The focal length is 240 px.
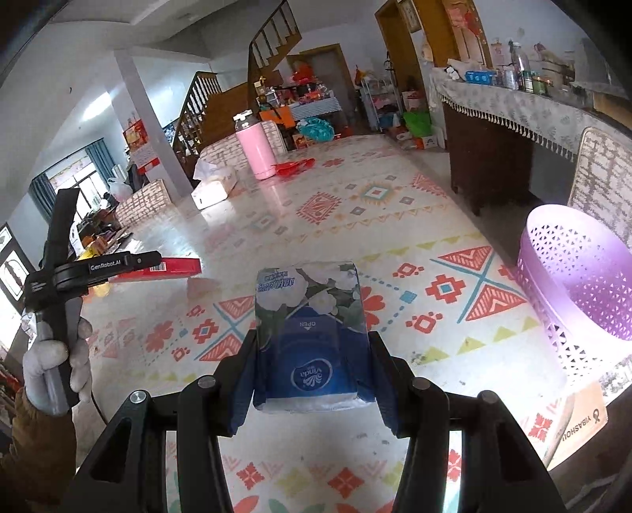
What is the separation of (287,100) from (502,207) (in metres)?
2.722

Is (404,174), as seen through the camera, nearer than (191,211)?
Yes

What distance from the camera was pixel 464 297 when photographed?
178 mm

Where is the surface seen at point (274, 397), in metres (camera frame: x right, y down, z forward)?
(-0.016, 0.052, 0.091)

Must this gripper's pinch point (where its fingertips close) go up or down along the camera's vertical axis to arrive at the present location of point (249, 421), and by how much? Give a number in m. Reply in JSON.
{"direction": "down", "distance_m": 0.079}

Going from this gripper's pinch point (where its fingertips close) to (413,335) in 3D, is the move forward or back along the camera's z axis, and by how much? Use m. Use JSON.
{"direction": "forward", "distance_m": 0.043}

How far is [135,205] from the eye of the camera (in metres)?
0.902

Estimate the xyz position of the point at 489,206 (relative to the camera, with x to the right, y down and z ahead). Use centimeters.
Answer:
(128.7, -48.0, 135.8)

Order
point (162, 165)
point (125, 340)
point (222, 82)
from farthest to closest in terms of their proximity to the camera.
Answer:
1. point (222, 82)
2. point (162, 165)
3. point (125, 340)

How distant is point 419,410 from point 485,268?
0.188 metres

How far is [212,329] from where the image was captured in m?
0.247

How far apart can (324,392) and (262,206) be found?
411 mm

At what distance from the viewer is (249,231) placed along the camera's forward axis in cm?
38.9

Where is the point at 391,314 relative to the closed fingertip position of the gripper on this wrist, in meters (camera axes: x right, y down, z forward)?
(0.065, -0.001, 0.064)

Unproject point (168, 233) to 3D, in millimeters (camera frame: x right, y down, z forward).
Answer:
(-383, -104, 559)

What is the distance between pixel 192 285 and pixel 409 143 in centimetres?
308.4

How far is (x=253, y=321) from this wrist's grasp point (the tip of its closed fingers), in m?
0.124

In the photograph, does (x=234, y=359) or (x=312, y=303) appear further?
(x=312, y=303)

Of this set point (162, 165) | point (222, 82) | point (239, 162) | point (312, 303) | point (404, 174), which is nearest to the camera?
point (312, 303)

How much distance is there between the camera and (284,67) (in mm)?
3237

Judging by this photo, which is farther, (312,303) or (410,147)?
(410,147)

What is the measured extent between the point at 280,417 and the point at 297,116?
10.158 feet

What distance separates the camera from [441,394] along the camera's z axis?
0.217 feet

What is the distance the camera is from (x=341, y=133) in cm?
281.7

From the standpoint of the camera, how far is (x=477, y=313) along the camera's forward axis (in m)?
0.162

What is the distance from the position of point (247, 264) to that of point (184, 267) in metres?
0.091

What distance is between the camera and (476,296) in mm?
174
